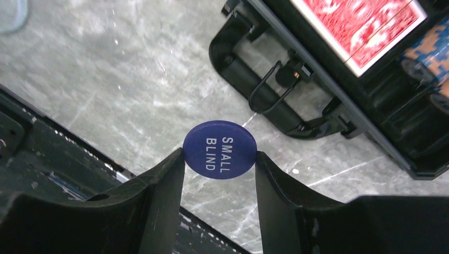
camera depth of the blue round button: 14 centimeters.
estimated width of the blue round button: 5 centimeters.
